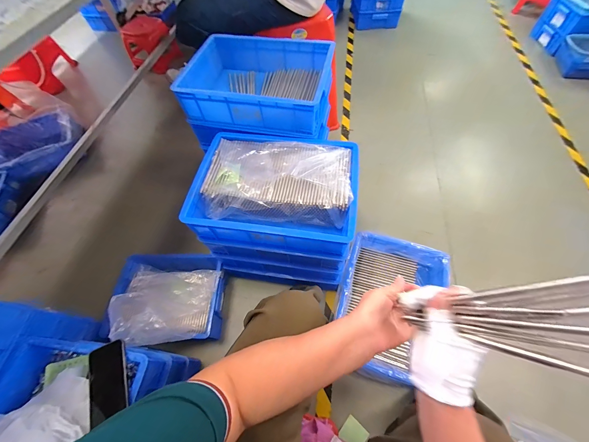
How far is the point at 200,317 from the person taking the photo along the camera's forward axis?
74.5 centimetres

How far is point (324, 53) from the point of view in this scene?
0.76 m

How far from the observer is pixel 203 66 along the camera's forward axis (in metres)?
0.77

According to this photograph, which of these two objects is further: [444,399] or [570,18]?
[570,18]

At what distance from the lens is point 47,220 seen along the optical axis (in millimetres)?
1110

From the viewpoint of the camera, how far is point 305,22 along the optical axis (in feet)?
3.02

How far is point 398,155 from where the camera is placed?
1.18m

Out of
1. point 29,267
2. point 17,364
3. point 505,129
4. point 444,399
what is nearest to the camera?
point 444,399

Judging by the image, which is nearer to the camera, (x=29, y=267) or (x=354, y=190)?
(x=354, y=190)

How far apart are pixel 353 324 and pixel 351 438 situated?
55.2 centimetres

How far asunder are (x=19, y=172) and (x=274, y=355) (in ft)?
4.74

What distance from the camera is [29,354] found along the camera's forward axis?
55.1cm

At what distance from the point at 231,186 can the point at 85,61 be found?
2223 millimetres

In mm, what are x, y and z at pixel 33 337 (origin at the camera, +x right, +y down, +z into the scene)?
(-608, 271, 580)

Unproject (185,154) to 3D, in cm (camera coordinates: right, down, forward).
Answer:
(-56.1, -34.1, 127.9)

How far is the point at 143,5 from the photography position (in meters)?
1.70

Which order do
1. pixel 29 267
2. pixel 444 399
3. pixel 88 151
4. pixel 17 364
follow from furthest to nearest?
pixel 88 151 > pixel 29 267 > pixel 17 364 > pixel 444 399

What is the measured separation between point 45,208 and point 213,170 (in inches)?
39.39

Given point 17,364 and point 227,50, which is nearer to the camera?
point 17,364

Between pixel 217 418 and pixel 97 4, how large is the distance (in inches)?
112.55

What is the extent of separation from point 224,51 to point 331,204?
0.66 metres

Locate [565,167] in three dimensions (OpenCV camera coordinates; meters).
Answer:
(1.188, -0.232, 1.089)

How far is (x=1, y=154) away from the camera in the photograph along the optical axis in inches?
46.03
